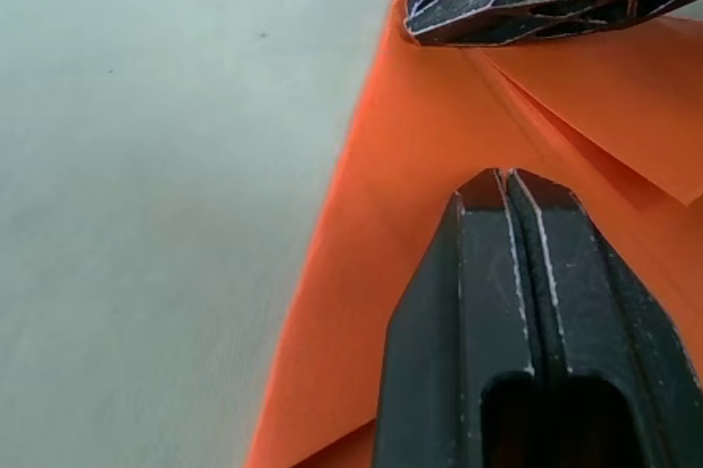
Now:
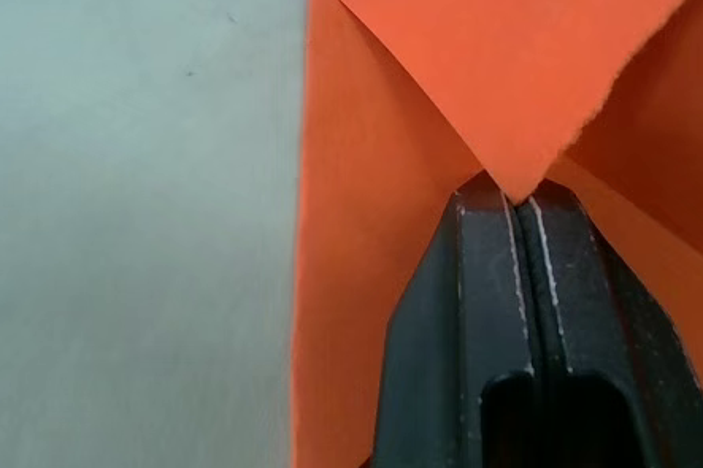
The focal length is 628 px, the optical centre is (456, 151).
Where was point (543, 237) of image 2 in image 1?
on the gripper
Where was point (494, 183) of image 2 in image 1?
on the gripper
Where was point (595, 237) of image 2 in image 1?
on the gripper
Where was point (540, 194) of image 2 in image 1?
on the gripper
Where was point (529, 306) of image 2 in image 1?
on the gripper
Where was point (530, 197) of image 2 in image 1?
on the gripper
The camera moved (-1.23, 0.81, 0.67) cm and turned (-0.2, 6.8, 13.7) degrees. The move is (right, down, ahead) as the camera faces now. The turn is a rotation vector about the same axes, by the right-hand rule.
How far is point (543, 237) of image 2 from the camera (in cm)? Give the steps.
Match in image 1: it moves with the camera, so can't triangulate
Depth ≈ 7.1 cm
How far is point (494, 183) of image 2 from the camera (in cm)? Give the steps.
Match in image 1: it moves with the camera, so can't triangulate
Depth ≈ 8.1 cm
